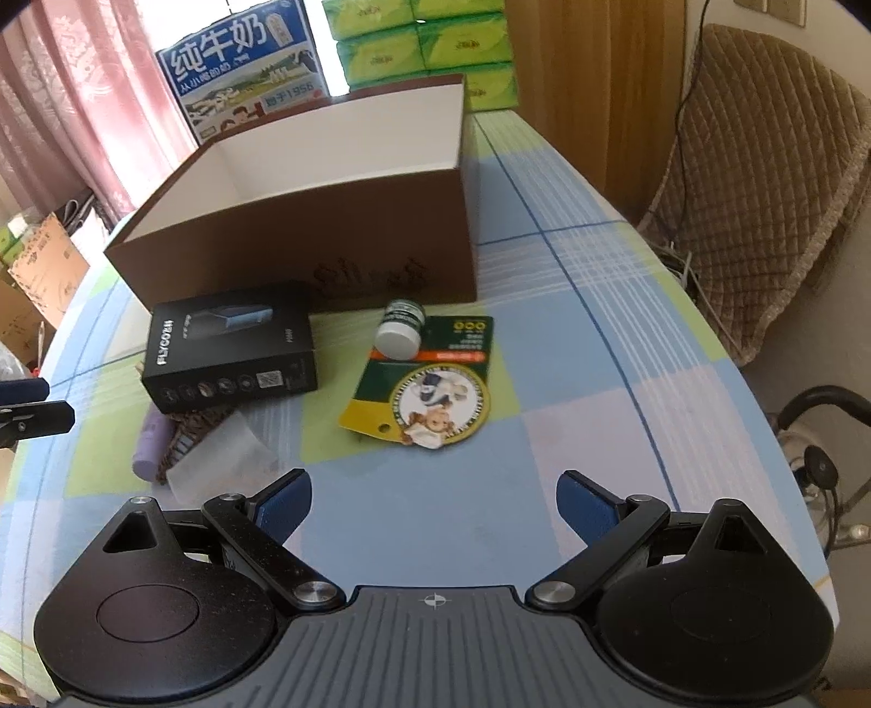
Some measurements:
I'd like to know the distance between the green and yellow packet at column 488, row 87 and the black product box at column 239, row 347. 54.6 centimeters
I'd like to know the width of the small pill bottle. 2.9 centimeters
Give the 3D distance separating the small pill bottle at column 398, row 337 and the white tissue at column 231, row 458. 14.2 centimeters
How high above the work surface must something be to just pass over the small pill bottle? 2.9 centimeters
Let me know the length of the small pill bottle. 4.4 centimeters
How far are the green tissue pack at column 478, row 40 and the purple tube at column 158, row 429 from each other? 64.1 centimeters
